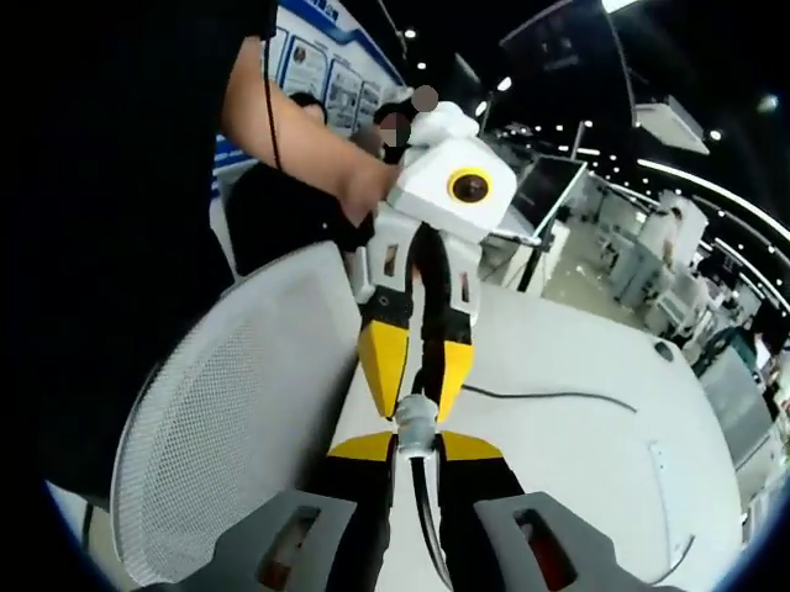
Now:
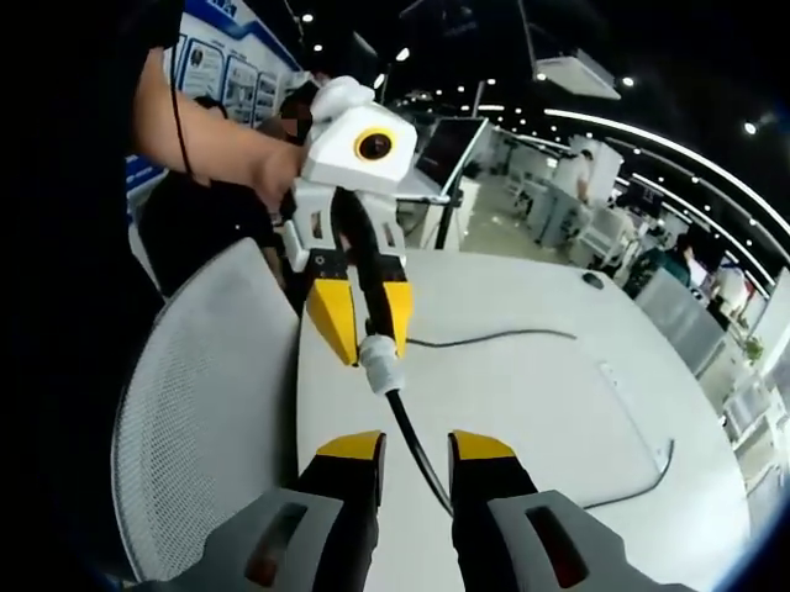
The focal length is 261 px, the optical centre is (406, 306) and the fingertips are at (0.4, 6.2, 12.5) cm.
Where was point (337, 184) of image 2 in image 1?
[423, 219]
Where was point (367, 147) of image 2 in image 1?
[461, 187]
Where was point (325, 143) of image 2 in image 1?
[416, 173]
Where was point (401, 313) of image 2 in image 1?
[456, 374]
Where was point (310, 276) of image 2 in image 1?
[369, 315]
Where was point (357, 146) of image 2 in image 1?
[450, 183]
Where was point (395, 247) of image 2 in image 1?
[468, 302]
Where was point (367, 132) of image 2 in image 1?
[463, 171]
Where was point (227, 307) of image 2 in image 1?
[294, 306]
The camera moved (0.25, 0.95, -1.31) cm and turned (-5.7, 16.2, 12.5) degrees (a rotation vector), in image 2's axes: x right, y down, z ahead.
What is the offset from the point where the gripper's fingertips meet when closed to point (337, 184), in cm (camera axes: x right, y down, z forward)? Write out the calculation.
Same point in image 1: (423, 219)
Lens distortion: too large to triangulate
Estimated depth ≈ 16.7 cm
Right of the camera ≈ -4.9 cm
Down from the camera ≈ -8.7 cm
Offset = (right, down, depth) - fingertips = (-4.9, -8.7, 16.7) - (0.4, 6.2, 12.5) = (-5.3, -14.9, 4.2) cm
Would the fingertips close on that exact spot? no
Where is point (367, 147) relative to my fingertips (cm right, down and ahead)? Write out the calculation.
Same point in image 1: (461, 187)
Lens distortion: too large to triangulate
Estimated depth ≈ 14.4 cm
Right of the camera ≈ -2.5 cm
Down from the camera ≈ -10.3 cm
Offset = (right, down, depth) - fingertips = (-2.5, -10.3, 14.4) - (0.4, 6.2, 12.5) = (-2.9, -16.5, 1.9) cm
Would the fingertips close on that exact spot? no
